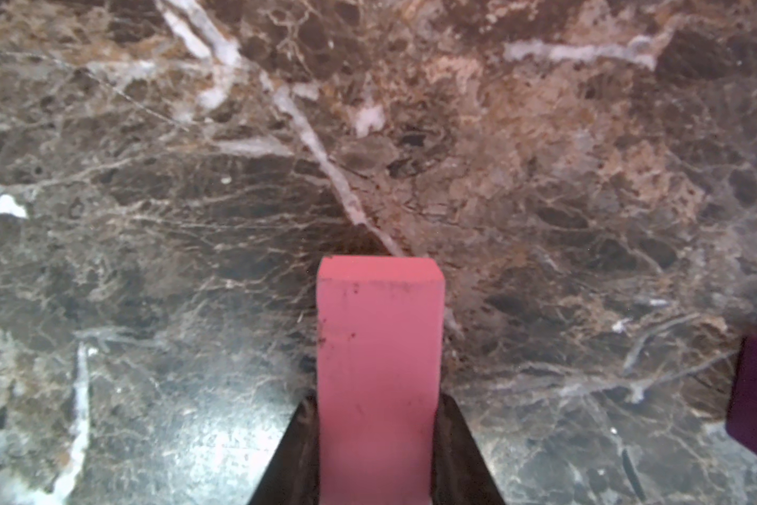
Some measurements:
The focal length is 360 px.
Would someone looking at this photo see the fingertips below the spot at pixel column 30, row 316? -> yes
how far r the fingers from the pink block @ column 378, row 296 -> 3.4 cm
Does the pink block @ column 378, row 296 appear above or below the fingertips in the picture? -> above
